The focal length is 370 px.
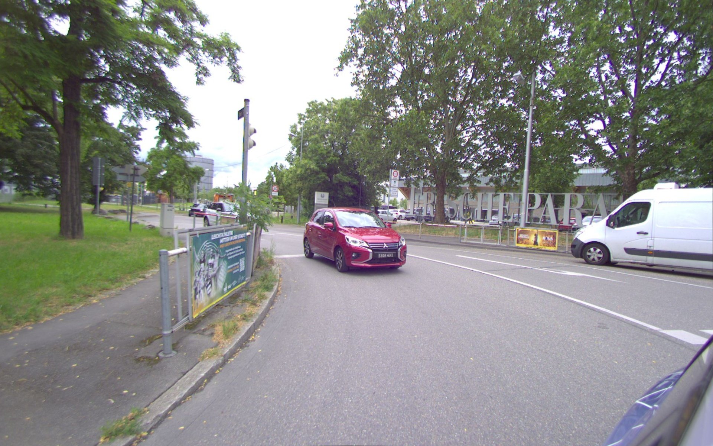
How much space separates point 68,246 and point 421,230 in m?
20.3

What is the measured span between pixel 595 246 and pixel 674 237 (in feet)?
6.22

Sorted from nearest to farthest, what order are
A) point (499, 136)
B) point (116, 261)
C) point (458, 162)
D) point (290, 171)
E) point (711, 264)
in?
point (116, 261), point (711, 264), point (499, 136), point (458, 162), point (290, 171)

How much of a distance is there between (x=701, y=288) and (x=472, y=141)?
61.4 feet

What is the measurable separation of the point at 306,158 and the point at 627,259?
2937 cm

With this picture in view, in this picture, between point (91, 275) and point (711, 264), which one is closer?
point (91, 275)

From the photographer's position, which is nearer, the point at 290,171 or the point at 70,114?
the point at 70,114

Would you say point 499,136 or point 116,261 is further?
point 499,136

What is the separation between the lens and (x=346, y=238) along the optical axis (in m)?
8.44

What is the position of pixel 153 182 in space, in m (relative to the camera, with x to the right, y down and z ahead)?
(-29.96, -5.32, 55.79)

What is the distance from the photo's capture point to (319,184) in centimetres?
3972

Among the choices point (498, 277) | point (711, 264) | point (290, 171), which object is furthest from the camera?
point (290, 171)

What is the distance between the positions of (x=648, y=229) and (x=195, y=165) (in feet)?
199

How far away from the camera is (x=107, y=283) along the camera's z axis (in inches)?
220

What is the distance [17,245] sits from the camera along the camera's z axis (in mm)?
7797

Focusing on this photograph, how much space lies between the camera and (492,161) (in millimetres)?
28465

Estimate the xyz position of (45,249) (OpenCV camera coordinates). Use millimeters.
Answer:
(-6196, 608, 7468)

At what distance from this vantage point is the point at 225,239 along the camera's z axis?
4.90 m

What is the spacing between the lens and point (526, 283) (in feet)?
24.9

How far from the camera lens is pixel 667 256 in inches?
404

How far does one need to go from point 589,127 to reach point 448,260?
15875mm

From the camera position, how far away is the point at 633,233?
10.9 metres

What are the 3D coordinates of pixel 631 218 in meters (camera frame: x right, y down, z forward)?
(8.40, -0.01, 11.07)
